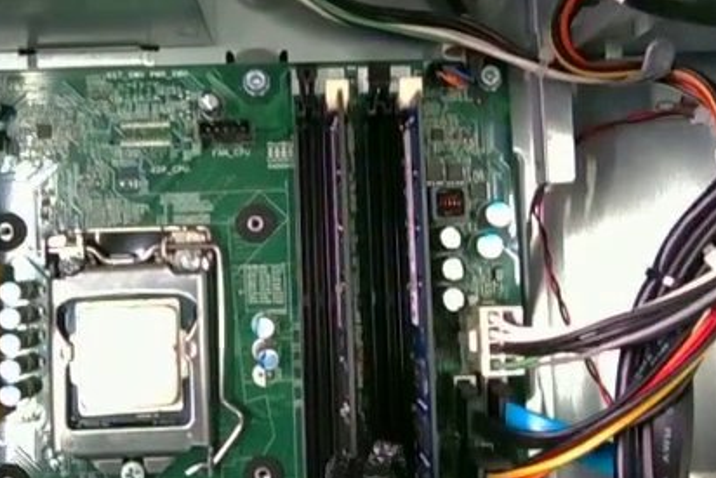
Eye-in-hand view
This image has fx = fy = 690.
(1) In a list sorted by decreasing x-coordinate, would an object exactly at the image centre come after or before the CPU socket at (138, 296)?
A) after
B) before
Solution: B
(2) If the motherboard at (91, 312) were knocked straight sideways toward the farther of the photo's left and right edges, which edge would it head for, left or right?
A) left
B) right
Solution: B
